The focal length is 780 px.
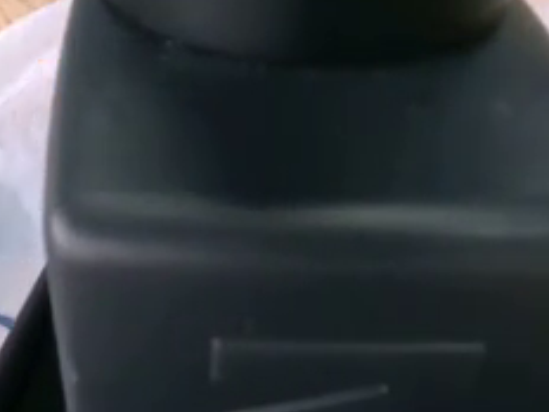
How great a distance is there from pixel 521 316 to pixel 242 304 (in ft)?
0.060

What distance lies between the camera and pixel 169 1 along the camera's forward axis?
0.186ft

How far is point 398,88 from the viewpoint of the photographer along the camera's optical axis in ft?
0.187

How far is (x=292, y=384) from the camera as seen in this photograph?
0.178ft

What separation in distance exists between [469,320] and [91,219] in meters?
0.025

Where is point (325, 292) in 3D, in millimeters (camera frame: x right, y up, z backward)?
(3, -6, -49)

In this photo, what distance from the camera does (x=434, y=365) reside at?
0.054 meters

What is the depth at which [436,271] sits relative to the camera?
4.9 cm

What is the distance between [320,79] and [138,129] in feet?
0.046

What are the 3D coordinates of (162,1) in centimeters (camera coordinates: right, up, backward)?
(-0.8, 1.5, -5.7)

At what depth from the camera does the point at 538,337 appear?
2.11 inches

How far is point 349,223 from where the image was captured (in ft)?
0.159

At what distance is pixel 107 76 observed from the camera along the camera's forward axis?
0.055 m

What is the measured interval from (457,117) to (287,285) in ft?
0.057

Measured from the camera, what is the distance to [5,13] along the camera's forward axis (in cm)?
33.0

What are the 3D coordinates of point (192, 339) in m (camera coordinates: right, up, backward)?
(-0.005, -0.009, -0.051)
